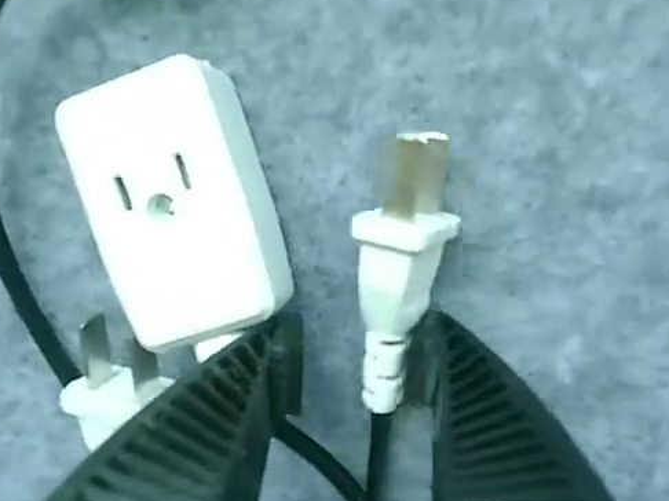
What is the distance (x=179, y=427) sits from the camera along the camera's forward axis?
0.094 metres

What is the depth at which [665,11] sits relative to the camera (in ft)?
0.364

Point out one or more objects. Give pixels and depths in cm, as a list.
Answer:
- face-up socket [172, 201]: 11.2 cm

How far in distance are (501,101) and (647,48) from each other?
0.028m

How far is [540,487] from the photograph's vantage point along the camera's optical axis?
0.084 metres

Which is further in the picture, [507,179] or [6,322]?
[6,322]

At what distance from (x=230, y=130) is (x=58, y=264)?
53 millimetres

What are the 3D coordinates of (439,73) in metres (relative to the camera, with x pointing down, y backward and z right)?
(-0.034, -0.119, 0.020)

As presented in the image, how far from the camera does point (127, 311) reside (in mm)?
118

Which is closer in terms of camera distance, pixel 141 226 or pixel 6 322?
pixel 141 226

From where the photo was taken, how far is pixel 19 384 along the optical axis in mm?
144

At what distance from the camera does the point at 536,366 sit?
128 mm

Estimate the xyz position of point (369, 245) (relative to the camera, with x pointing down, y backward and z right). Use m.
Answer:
(-0.001, -0.116, 0.007)

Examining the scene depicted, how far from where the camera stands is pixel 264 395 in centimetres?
10.6

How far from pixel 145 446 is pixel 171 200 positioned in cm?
4.3

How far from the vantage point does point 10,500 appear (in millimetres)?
151

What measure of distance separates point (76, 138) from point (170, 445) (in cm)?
5.7
